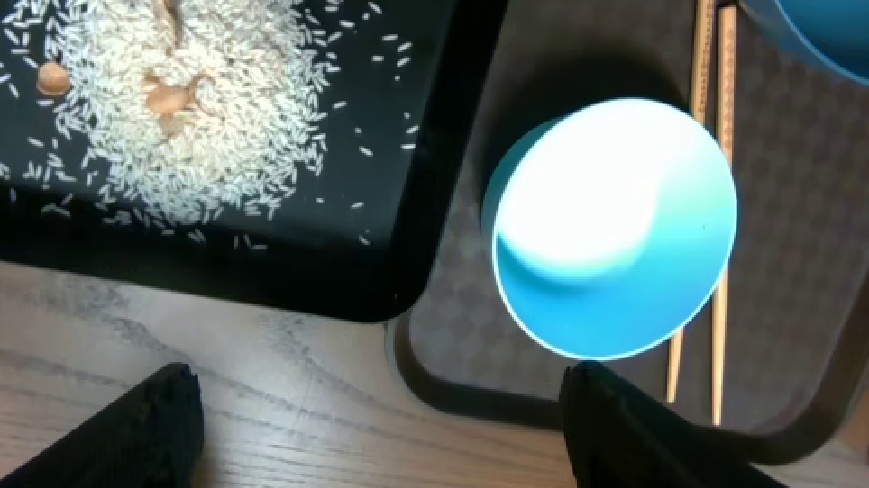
* **the brown serving tray seen at (839,155) offset from fingertips along pointing direction (centimeters):** 23.6
* **end effector lateral offset to the brown serving tray seen at (839,155) (centimeters):** 26.5 right
* **required lateral move for the bowl seen at (612,197):** right
